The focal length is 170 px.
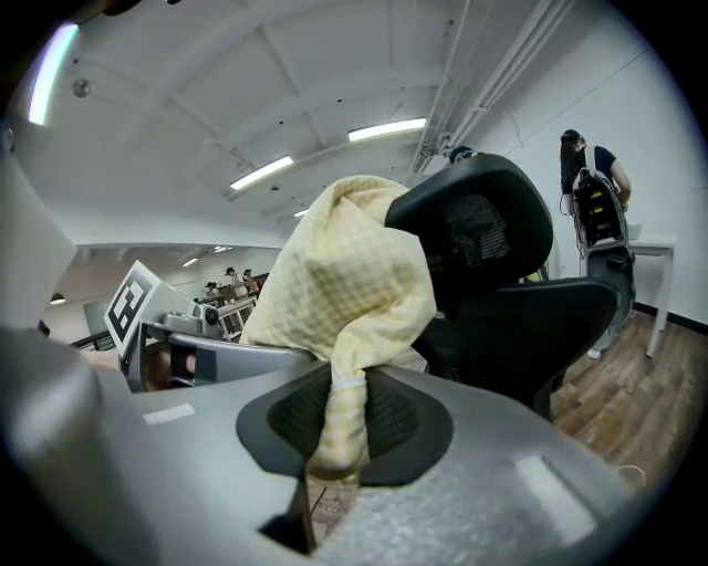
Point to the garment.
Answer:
(344,275)

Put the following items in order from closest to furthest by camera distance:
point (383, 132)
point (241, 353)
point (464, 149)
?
point (241, 353), point (464, 149), point (383, 132)

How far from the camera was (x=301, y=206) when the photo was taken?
5.269m

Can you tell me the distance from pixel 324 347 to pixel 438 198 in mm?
122

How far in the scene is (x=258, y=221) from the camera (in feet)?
15.226

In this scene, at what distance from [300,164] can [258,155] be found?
3.101ft

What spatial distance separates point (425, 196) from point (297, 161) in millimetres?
4135

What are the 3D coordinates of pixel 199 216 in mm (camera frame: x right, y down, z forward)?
(-3164, -1325, 2685)

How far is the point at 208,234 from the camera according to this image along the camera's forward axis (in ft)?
9.570

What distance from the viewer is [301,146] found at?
279.1 cm

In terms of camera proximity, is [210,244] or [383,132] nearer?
[383,132]

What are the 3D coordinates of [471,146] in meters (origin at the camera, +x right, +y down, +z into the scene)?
(2.385, -2.597, 2.310)

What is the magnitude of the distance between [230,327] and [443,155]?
595.2cm

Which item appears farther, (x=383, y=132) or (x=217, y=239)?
(x=217, y=239)

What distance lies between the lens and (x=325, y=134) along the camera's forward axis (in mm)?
2627

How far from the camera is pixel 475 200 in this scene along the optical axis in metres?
0.107

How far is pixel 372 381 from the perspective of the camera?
9.0 centimetres

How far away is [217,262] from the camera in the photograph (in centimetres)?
482.9
